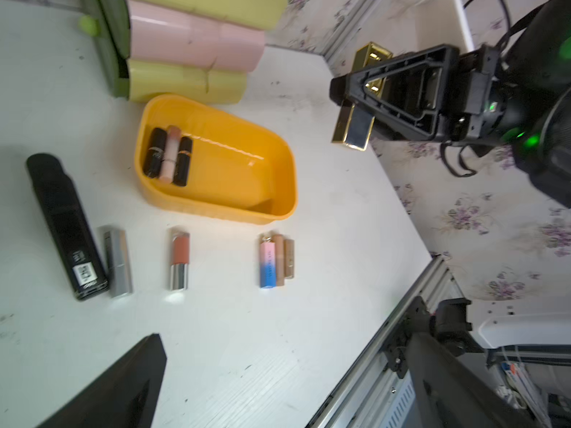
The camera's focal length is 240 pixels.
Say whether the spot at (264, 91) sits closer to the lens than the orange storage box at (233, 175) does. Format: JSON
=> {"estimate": false}
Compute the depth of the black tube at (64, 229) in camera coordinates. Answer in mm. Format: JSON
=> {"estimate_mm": 261}
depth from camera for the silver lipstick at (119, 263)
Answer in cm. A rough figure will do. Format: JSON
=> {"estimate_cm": 30}
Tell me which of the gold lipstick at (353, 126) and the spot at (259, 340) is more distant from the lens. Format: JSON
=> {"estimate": "spot at (259, 340)"}
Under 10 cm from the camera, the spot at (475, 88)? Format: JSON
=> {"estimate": false}
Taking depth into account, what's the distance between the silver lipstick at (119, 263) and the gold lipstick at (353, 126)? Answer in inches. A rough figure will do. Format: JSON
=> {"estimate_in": 12}
